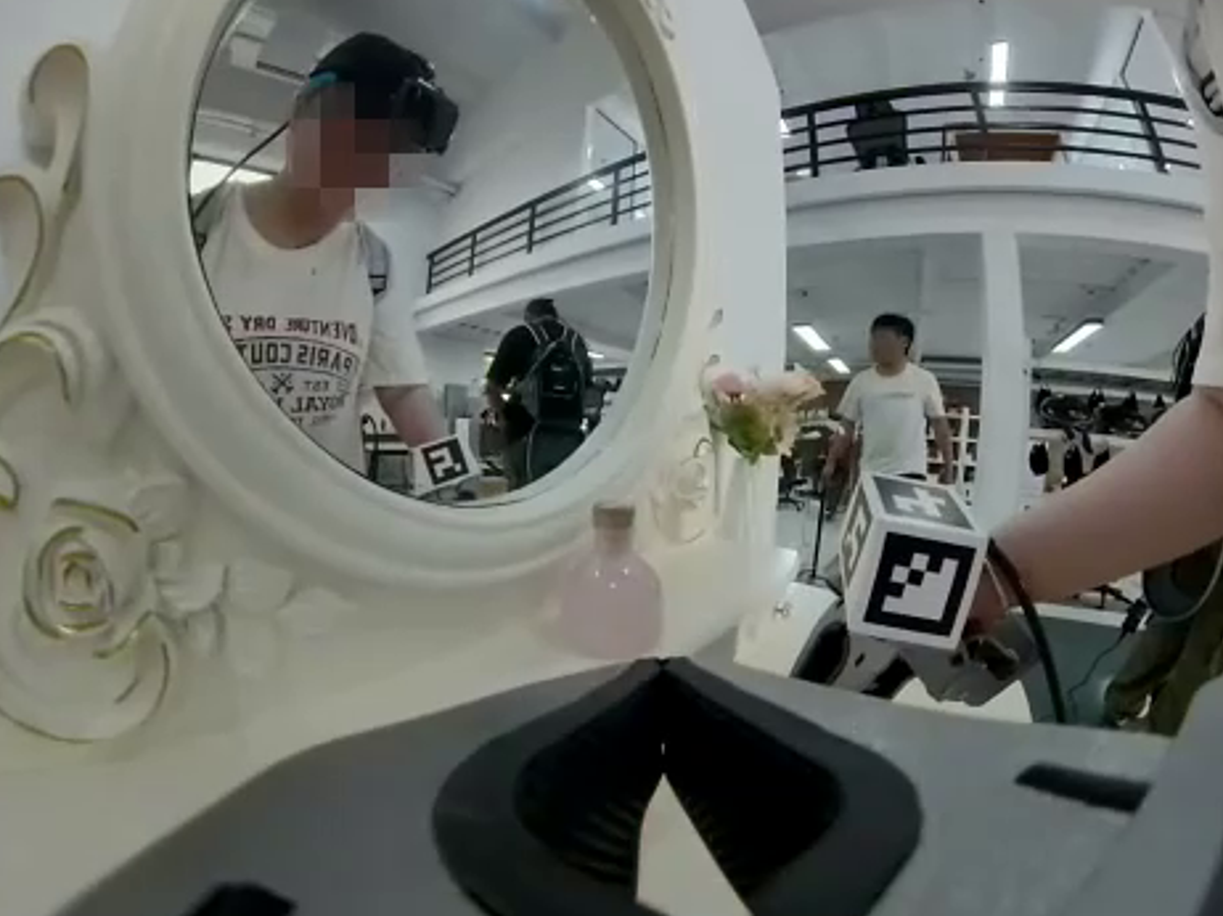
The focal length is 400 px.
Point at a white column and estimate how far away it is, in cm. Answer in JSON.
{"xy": [1004, 424], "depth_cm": 191.0}
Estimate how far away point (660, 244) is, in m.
0.46
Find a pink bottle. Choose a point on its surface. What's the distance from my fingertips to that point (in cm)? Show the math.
Where the fingertips would meet: at (677, 650), depth ~ 11.0 cm
Pink bottle: at (610, 594), depth ~ 28.2 cm
Forward = object depth - fingertip depth = 28.2 - 11.0 = 17.2 cm
Right of the fingertips ~ -3.7 cm
Down from the fingertips ~ 3.9 cm
Total distance = sqrt(forward**2 + right**2 + down**2) = sqrt(17.2**2 + (-3.7)**2 + 3.9**2) = 18.0 cm
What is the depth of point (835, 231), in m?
2.47
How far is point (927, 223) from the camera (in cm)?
209.3
